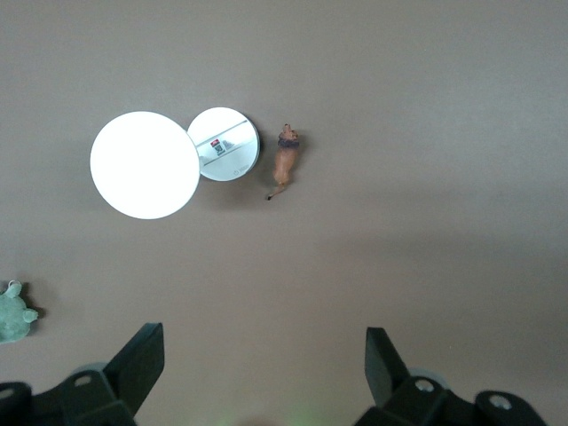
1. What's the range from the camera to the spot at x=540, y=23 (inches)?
around 21.3 inches
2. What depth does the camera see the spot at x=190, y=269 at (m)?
around 0.632 metres
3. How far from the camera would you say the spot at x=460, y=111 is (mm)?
around 568 millimetres
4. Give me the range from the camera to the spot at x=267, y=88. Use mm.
around 569 millimetres
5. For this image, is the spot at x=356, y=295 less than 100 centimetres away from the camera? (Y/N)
Y
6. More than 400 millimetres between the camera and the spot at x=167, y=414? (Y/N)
Y
